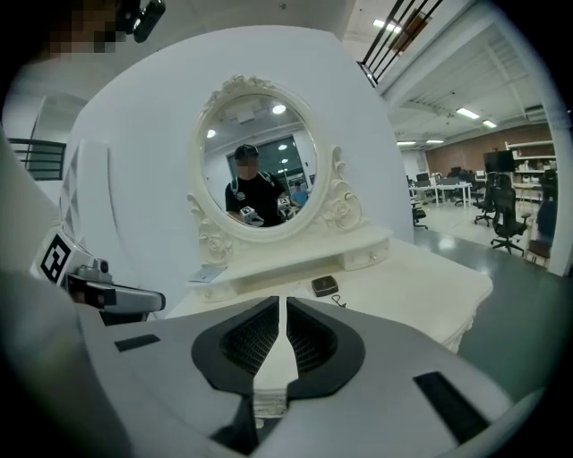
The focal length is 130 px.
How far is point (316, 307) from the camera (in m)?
0.09
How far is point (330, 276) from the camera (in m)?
0.38
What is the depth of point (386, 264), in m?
0.37
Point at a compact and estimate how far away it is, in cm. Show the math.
Location: (323, 284)
Edge pixels: (312, 289), (337, 283)
Span in the image = √((337 - 312)² + (289 - 283)²) = 26 px
Actual span ≈ 6.9 cm
Depth = focal length · actual span / span in the image = 130 · 6.9 / 26 = 34.5 cm
